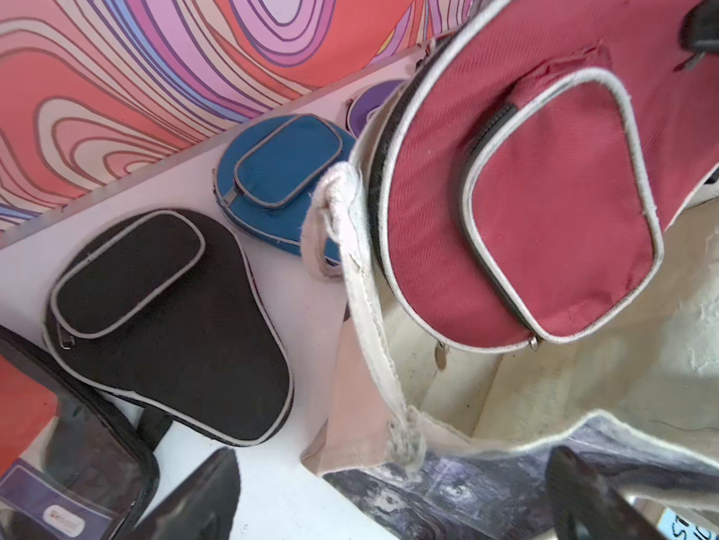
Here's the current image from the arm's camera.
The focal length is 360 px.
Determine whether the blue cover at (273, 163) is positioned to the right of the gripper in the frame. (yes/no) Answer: no
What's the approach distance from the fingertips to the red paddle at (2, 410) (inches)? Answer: 6.6 in
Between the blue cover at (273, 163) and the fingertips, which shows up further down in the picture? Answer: the fingertips
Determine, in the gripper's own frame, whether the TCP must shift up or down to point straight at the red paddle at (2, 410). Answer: down
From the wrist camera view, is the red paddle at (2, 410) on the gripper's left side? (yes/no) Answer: yes
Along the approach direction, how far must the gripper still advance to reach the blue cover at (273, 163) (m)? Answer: 0.403 m
